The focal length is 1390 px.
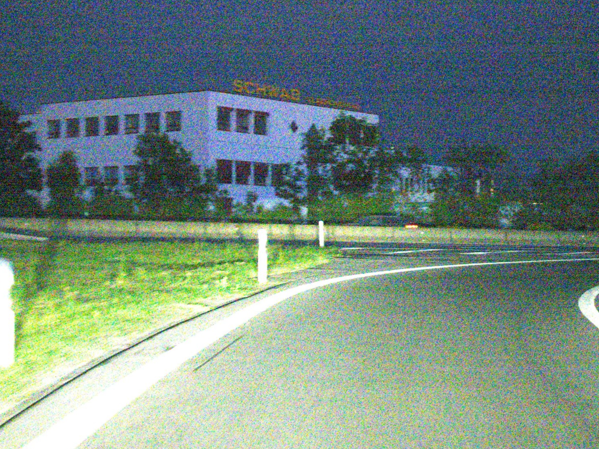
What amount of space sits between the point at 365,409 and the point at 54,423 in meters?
2.46

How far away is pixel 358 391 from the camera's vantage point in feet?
38.6

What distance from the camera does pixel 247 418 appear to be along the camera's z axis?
1011cm

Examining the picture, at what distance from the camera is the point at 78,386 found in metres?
11.8

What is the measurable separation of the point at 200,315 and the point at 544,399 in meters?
8.32

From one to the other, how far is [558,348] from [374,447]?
25.5 ft

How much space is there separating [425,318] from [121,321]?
16.0 ft

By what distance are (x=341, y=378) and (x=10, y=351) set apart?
3.62m

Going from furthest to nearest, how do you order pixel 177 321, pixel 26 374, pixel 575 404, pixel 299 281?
pixel 299 281
pixel 177 321
pixel 26 374
pixel 575 404

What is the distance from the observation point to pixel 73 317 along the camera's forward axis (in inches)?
681

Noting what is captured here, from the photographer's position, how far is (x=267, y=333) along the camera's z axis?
16.6 m

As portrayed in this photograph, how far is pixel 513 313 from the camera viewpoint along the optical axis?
2173 cm

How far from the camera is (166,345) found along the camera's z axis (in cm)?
1472

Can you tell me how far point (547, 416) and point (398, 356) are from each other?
425 centimetres

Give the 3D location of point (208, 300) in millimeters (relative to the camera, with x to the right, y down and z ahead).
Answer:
(-1399, 1169, 21379)

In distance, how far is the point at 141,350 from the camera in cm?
1442

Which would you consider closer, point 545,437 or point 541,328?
point 545,437

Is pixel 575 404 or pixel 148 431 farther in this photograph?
pixel 575 404

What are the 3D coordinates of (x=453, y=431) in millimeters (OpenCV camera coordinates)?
(1071, 1437, 9654)

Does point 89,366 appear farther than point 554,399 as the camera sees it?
Yes

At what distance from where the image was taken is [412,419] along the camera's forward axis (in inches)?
401

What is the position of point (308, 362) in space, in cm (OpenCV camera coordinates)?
(9, 135, 1366)

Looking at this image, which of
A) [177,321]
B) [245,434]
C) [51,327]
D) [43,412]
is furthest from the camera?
[177,321]
